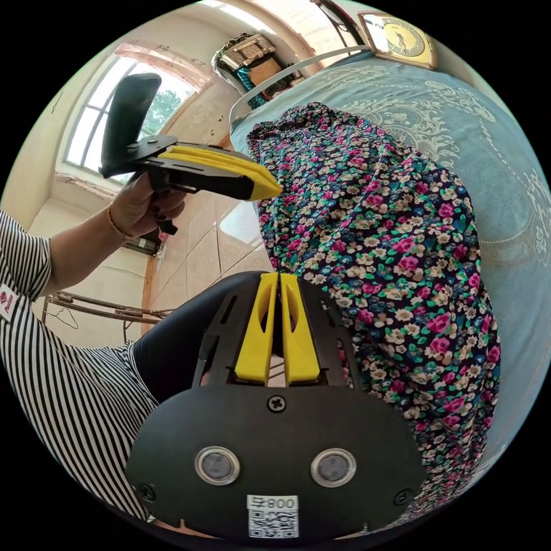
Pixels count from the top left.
For the spot at [230, 326] and the spot at [392, 283], which is farther from the camera? the spot at [392, 283]
what depth is the spot at [384, 249] at 12.8 centimeters
Report the depth value at the spot at [364, 205]. 14.2 centimeters
what is distance between the spot at [364, 205] and the spot at [230, 326] 16.5 centimeters
Checking: how far is the spot at [371, 284] from my camera right now? 13.1 centimeters
Between the spot at [384, 249] and the spot at [371, 284], how far is it? 3.6 centimeters
Can you tell how far the spot at [144, 300] is from the camera? 273.8 centimeters
If I'm looking through this camera, how far away is the spot at [400, 221]? 12.1 centimeters
